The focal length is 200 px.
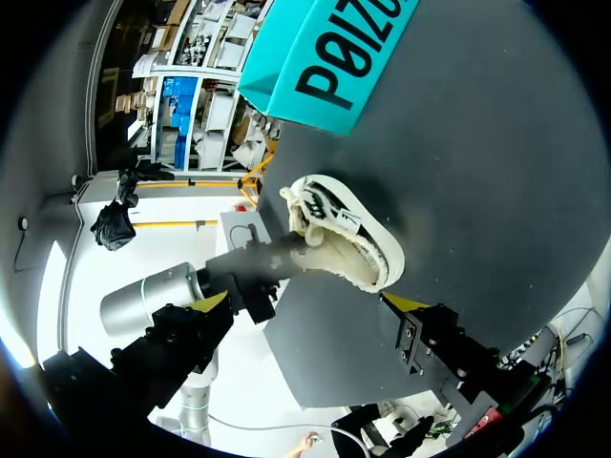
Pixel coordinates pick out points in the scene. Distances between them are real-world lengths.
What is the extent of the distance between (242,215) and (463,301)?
2.088ft

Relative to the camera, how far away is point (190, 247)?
1.75 meters

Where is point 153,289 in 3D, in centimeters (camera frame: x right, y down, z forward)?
(-19.8, 8.2, 19.5)

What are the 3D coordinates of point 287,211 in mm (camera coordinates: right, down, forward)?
(-49, -39, 517)

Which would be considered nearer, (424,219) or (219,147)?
(424,219)

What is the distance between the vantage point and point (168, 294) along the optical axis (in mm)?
199

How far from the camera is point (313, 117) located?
0.27 metres

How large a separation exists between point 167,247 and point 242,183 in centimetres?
107.8

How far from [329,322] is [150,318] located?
0.33 metres

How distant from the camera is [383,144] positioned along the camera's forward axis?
26.7 cm

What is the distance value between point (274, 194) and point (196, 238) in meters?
1.65

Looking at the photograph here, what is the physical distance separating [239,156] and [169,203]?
1.05 meters

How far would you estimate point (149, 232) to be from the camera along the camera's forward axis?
159.6cm

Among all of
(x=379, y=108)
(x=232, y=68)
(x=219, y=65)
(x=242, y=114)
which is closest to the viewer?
(x=379, y=108)

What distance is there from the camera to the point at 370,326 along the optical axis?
0.29 metres

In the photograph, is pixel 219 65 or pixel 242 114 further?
pixel 242 114

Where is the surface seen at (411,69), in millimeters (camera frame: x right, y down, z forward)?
(154, -231, 197)

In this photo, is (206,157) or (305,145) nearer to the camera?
(305,145)

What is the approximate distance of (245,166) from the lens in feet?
8.16

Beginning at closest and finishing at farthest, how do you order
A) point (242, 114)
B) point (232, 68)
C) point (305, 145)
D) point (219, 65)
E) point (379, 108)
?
point (379, 108), point (305, 145), point (219, 65), point (232, 68), point (242, 114)

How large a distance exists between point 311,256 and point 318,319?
21.5 centimetres

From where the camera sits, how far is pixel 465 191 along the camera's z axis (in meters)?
0.17

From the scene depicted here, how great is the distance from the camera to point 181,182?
1.82m
